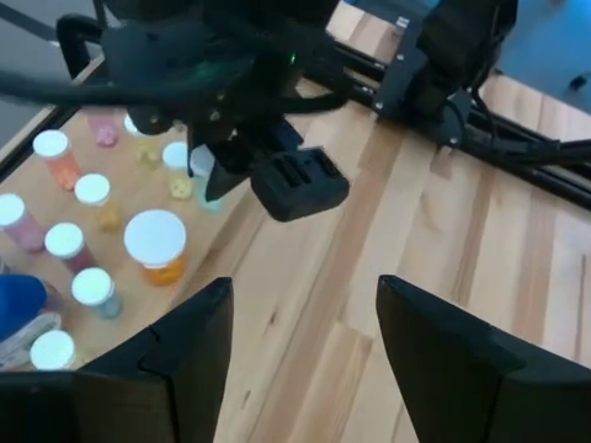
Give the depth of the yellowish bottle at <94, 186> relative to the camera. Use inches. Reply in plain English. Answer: The estimated depth of the yellowish bottle at <94, 186> from the camera is 12.4in.
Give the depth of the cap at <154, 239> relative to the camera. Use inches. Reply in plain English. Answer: The estimated depth of the cap at <154, 239> from the camera is 11.8in.
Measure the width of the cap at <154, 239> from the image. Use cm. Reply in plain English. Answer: The physical width of the cap at <154, 239> comes out to 4.5cm.
